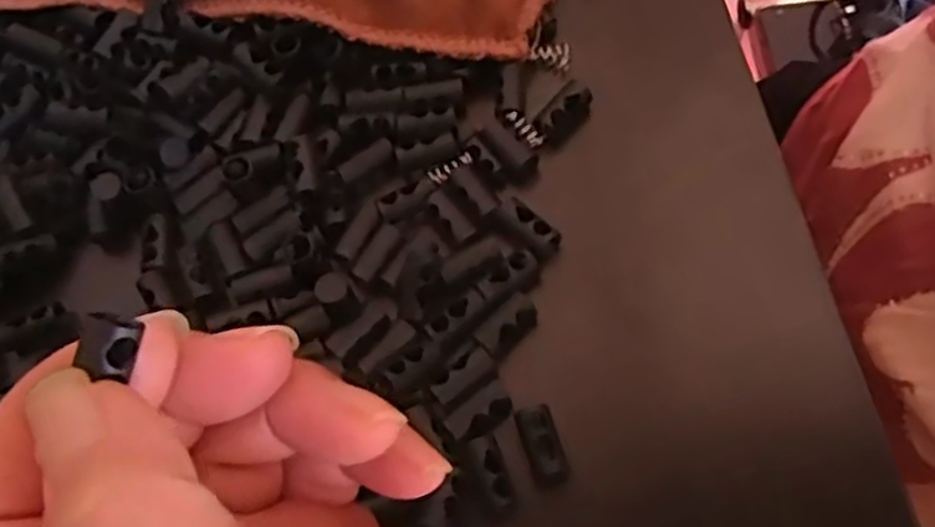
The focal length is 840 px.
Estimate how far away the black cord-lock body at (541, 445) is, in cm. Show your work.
Edges: (529, 407), (556, 484)
Physical span ≈ 2.0 cm
Apparent span = √((556 - 529)² + (484 - 407)²) = 82 px
Depth = focal length · physical span / apparent span = 840 · 2.0 / 82 = 20.5 cm
